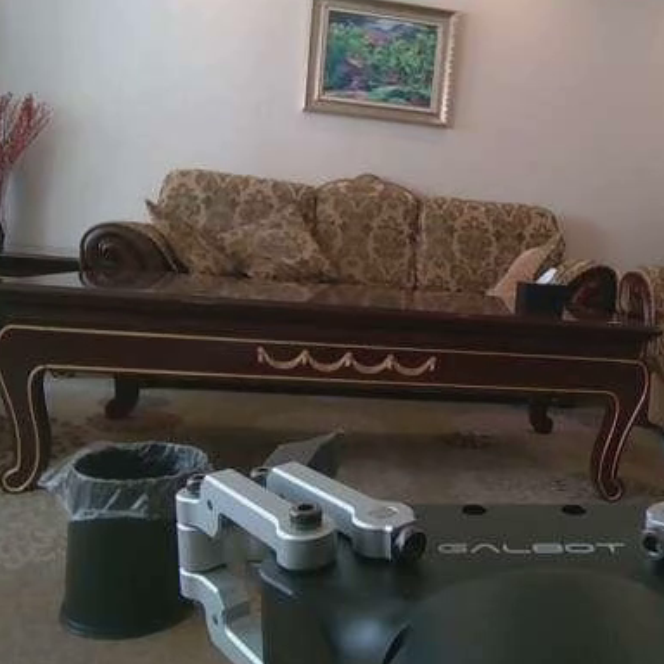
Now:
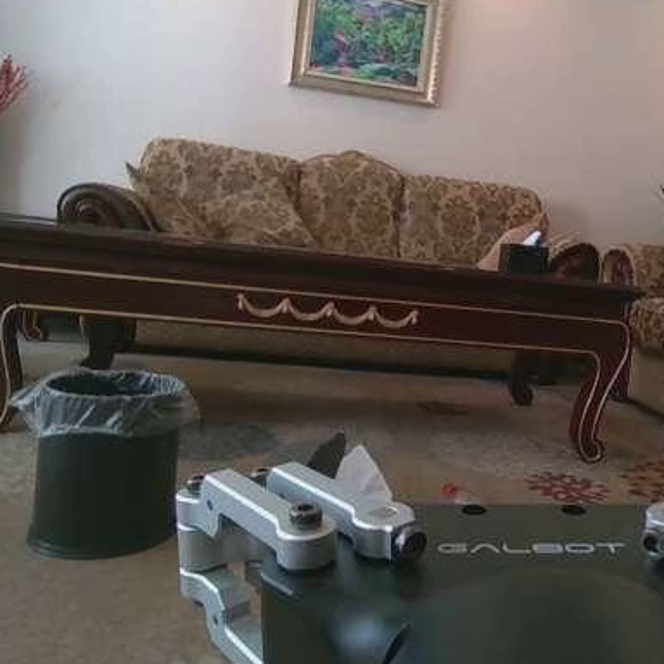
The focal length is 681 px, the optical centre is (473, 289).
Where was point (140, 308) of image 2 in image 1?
[164, 365]
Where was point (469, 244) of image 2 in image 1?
[486, 266]
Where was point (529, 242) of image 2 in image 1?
[545, 280]
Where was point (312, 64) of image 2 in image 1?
[325, 89]
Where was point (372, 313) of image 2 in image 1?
[390, 362]
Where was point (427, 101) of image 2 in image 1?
[441, 121]
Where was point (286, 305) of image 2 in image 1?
[305, 356]
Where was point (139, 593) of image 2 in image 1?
out of view
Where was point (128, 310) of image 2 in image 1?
[153, 367]
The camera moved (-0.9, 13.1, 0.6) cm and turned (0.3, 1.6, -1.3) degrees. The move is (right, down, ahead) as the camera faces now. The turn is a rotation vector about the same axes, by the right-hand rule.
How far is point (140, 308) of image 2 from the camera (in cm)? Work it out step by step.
Same point in image 1: (164, 365)
Lens distortion: small
Without the rotation = (164, 365) rotated by (-0.3, -1.6, 1.3) degrees = (139, 362)
Parallax in y = 362 - 308 = 54 px
Pixels from centre = 362 - 289 = 73 px
Depth = (focal length * move down - pixels from centre * move ahead) / parallax = (681 * 13.1 - 73 * 0.6) / 54 = (8921.1 - 43.8) / 54 = 8877.3 / 54 = 164.4 cm
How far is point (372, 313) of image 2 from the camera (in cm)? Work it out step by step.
Same point in image 1: (390, 362)
Lens distortion: small
Without the rotation = (390, 362) rotated by (-0.3, -1.6, 1.3) degrees = (369, 364)
Parallax in y = 364 - 313 = 51 px
Pixels from centre = 364 - 289 = 75 px
Depth = (focal length * move down - pixels from centre * move ahead) / parallax = (681 * 13.1 - 75 * 0.6) / 51 = (8921.1 - 45) / 51 = 8876.1 / 51 = 174.0 cm
